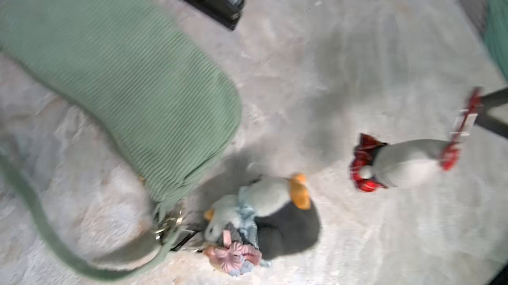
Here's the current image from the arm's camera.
**Question:** What's the z-distance of the sage-green bag from the camera? Use inches. Roughly is fine. Leave out the unit.
**Answer:** 12

**Question:** Depth to the penguin plush decoration at (268, 216), please. Use inches. Roughly is fine. Leave out the unit.
**Answer:** 10

**Question:** What is the length of the penguin plush decoration at (268, 216) at its widest or tallest, whichever is longer? Use inches. Roughly is fine. Leave out the unit.
**Answer:** 4

